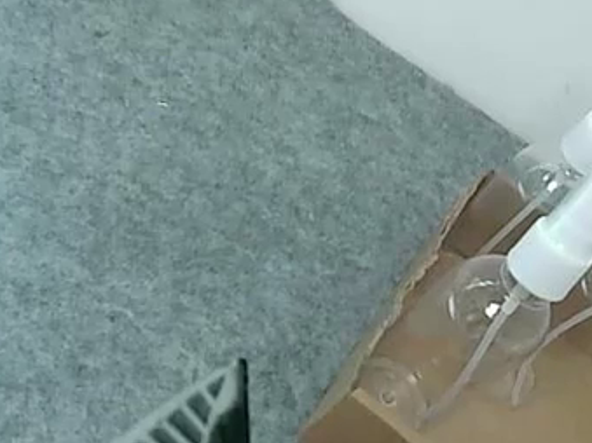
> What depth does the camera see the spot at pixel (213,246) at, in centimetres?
36.3 cm
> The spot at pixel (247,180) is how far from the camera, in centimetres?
39.4 cm
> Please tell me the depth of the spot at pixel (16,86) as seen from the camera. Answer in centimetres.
36.9 cm
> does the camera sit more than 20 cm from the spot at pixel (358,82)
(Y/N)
Y
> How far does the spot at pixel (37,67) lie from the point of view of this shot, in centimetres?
38.0 cm
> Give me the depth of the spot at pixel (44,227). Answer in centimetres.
33.4 cm
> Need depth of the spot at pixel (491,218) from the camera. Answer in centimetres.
38.3 cm
